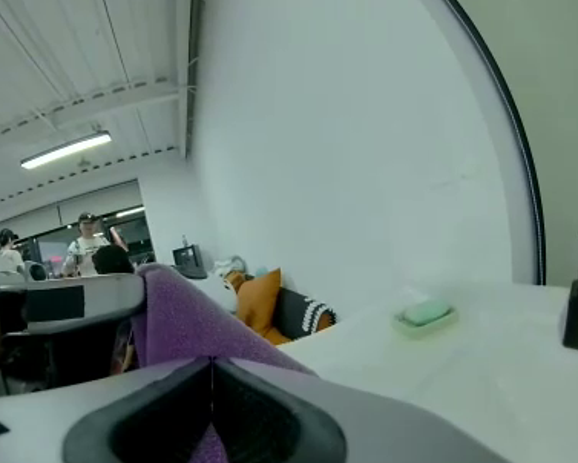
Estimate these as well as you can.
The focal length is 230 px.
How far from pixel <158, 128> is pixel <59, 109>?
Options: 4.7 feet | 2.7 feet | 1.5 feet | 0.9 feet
4.7 feet
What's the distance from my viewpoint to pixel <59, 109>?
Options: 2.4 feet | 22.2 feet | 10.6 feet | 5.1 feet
5.1 feet
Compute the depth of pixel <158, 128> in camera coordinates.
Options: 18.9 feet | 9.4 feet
9.4 feet
